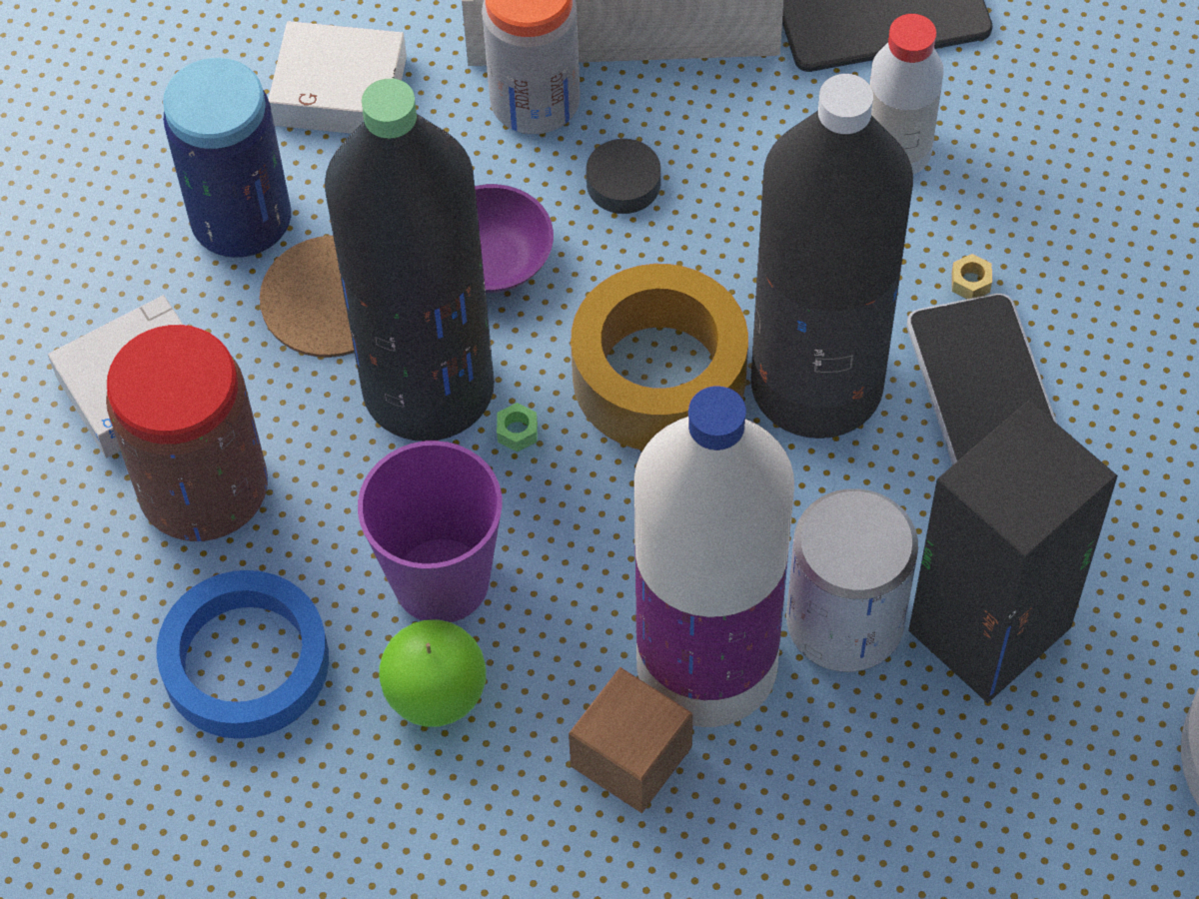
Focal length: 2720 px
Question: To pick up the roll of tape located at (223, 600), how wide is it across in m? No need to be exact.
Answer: 0.1

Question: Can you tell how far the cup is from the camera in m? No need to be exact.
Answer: 1.7

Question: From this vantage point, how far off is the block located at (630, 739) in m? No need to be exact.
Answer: 1.6

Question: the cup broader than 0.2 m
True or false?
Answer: false

